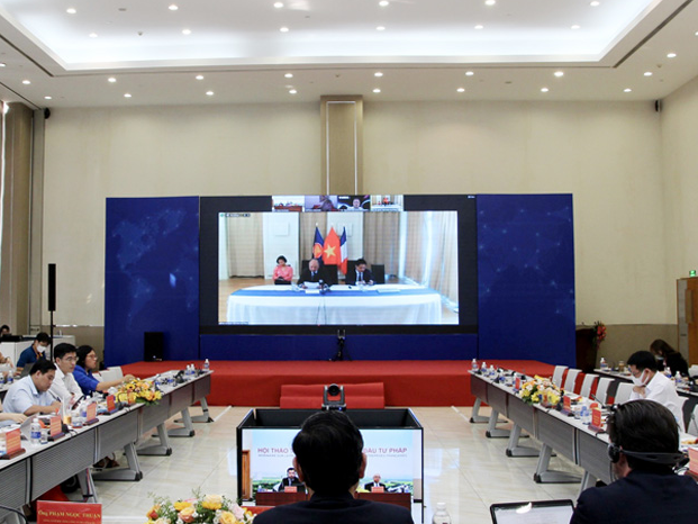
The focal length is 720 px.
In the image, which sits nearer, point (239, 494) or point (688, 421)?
point (239, 494)

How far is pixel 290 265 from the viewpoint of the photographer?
40.2ft

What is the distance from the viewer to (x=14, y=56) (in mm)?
10619

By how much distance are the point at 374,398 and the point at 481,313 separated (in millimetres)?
3336

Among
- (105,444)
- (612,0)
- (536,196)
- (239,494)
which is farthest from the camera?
(536,196)

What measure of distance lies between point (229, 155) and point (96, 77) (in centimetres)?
299

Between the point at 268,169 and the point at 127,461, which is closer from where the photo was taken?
the point at 127,461

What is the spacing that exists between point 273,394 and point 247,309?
2255 mm

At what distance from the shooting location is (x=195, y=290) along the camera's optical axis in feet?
39.0

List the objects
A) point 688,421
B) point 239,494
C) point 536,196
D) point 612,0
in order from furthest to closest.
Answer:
point 536,196
point 612,0
point 688,421
point 239,494

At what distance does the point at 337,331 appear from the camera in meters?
11.9

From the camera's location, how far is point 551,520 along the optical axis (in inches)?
99.6

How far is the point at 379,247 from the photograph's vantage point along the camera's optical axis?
12.3 meters

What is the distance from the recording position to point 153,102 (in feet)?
44.2

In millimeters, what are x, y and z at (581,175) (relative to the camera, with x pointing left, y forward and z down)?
(-4368, 13857, -1625)

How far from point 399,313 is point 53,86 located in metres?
7.08

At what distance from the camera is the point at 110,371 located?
28.0 feet

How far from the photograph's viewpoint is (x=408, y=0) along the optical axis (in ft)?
32.8

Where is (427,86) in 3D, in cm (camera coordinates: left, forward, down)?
(-135, 1254, -304)

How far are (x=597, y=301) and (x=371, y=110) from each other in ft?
18.2

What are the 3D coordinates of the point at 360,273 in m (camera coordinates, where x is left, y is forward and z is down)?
(-0.18, 12.24, 0.20)

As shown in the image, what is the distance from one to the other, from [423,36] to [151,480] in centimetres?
810

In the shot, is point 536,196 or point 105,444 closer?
point 105,444
